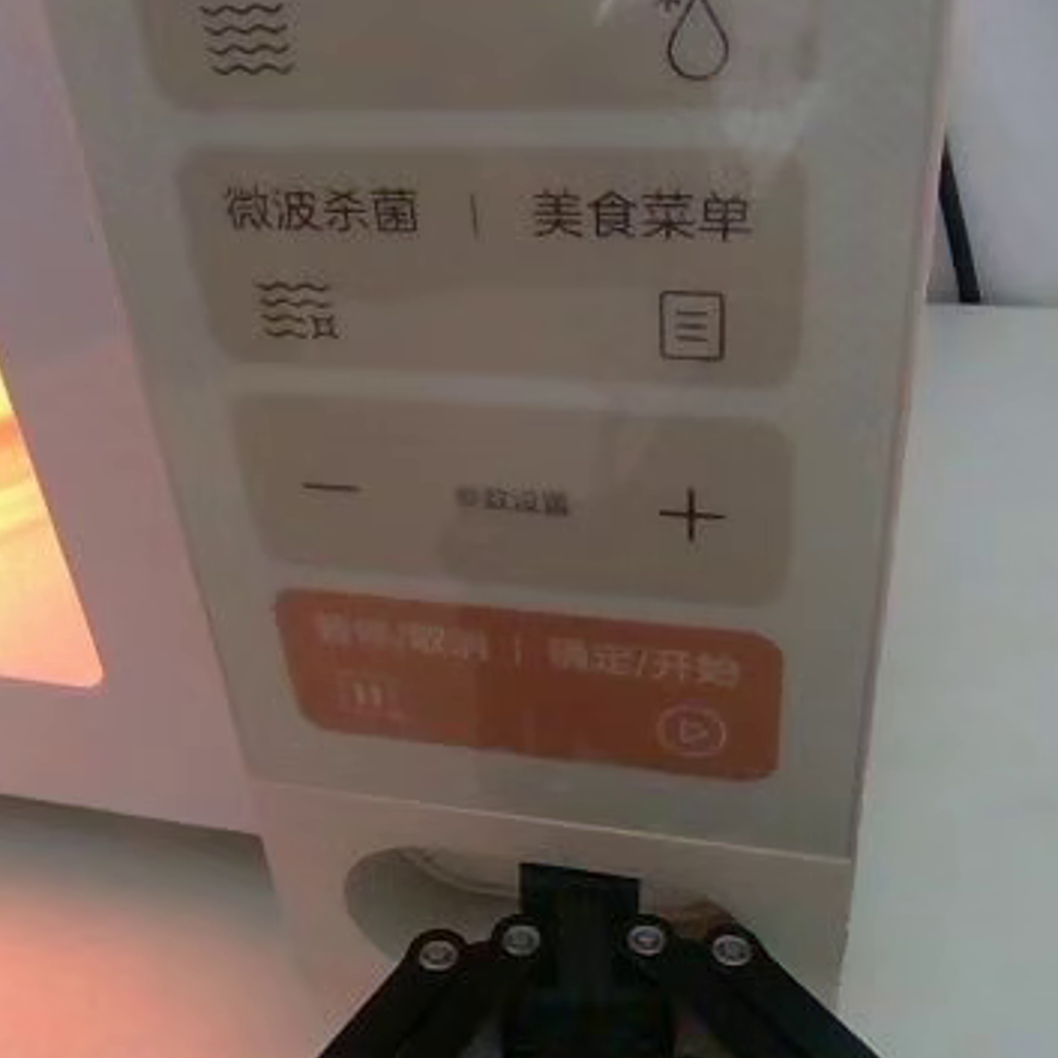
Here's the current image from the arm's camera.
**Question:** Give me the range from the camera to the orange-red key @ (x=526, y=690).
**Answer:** 13.8 cm

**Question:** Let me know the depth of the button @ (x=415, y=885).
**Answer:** 16.7 cm

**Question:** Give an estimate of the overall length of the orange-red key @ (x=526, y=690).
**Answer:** 5.9 cm

